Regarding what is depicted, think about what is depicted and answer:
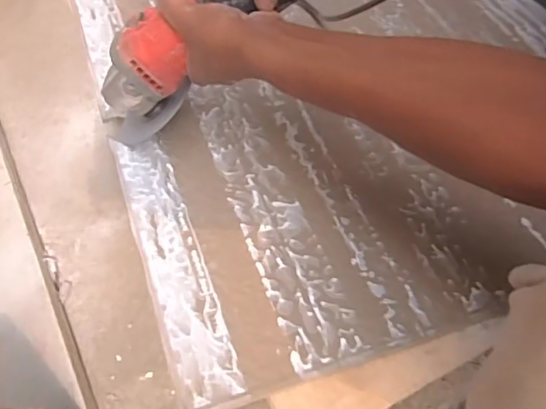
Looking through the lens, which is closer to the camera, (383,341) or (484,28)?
(383,341)

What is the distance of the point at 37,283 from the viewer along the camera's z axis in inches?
20.06

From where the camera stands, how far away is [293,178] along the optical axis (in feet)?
1.688

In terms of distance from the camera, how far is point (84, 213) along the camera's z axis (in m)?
0.560

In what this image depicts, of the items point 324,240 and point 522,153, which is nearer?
point 522,153

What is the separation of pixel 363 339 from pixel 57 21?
0.618 meters

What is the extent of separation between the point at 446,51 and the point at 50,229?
1.485 ft

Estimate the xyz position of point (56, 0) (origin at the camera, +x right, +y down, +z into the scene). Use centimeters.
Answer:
(-32.8, -30.9, 73.6)

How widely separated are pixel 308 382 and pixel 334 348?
0.034 metres

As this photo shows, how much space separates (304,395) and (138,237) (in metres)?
0.198

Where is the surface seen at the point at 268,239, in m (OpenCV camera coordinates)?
(-0.006, 0.032, 0.471)

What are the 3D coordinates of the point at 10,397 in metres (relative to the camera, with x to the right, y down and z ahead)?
(-0.247, 0.181, 0.465)

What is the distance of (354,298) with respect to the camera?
0.446 meters

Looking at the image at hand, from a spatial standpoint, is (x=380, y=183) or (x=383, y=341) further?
(x=380, y=183)

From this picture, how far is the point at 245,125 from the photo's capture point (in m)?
0.550

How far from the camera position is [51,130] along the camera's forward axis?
630 millimetres

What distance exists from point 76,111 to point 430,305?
472mm

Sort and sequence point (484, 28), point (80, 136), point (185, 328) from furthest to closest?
point (484, 28) → point (80, 136) → point (185, 328)

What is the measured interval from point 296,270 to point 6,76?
1.761ft

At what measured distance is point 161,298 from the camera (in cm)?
42.6

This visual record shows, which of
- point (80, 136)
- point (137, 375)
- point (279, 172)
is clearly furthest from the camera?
point (80, 136)

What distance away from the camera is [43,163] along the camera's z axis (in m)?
0.611

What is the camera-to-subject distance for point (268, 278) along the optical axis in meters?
0.448
